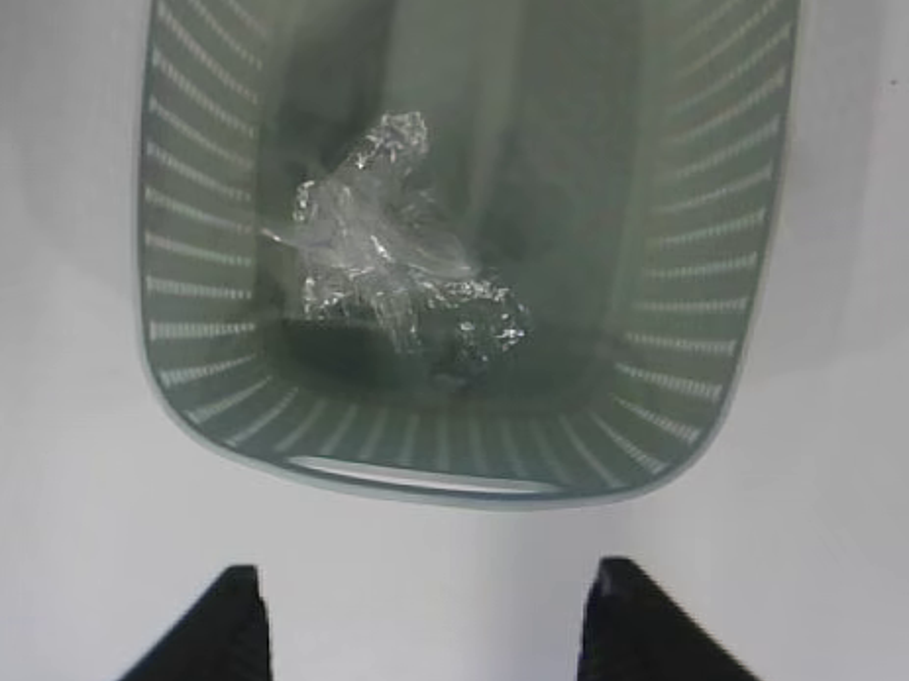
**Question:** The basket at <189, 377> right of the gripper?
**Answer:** No

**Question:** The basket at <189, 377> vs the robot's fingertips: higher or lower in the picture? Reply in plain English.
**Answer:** The basket at <189, 377> is higher in the picture.

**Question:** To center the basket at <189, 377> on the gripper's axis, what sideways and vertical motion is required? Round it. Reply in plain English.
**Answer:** The sideways and vertical offset from the gripper's axis to the basket at <189, 377> is 6 centimeters left and 3 centimeters down.

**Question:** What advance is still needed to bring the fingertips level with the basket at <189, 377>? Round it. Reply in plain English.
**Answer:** The fingertips would draw level with the basket at <189, 377> after a forward move of 13 centimeters.

